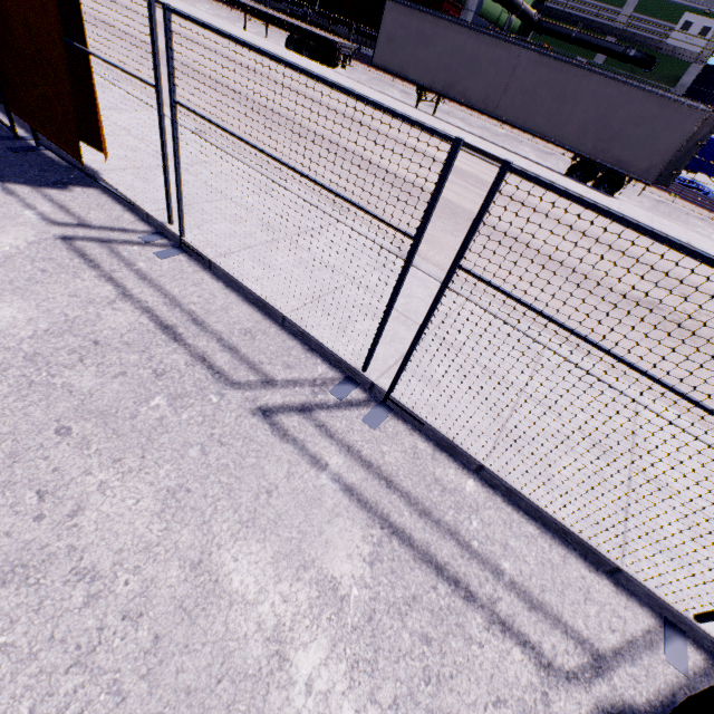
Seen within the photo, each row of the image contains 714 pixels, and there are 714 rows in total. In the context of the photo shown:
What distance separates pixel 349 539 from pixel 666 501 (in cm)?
319

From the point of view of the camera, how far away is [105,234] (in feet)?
14.1

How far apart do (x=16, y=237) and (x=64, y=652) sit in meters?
4.10

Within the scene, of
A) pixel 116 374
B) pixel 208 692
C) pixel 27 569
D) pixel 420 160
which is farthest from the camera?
pixel 420 160

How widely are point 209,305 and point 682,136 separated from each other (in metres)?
18.9

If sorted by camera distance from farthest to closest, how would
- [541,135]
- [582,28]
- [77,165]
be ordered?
[582,28] → [541,135] → [77,165]

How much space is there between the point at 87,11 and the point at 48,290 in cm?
1855

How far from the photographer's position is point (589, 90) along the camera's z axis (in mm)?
14711

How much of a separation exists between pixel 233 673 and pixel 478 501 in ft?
6.92

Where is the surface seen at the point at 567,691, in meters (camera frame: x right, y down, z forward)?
(1.34, 2.13, 2.28)

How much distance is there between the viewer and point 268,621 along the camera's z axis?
212cm

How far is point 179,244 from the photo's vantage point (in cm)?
453

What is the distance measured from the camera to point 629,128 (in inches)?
569

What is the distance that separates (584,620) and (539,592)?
35cm

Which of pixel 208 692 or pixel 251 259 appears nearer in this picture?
pixel 208 692

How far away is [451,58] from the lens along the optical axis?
1717 centimetres

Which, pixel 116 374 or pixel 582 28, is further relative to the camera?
pixel 582 28

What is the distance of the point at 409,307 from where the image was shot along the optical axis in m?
4.69

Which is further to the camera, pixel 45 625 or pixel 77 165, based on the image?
pixel 77 165

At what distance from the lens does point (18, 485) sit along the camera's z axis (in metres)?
2.26

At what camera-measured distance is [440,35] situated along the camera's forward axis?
17.0 m

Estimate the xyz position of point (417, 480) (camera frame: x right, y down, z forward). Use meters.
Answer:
(0.52, 1.06, 3.06)

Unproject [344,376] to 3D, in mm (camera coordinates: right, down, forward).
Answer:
(-133, 202, 3697)
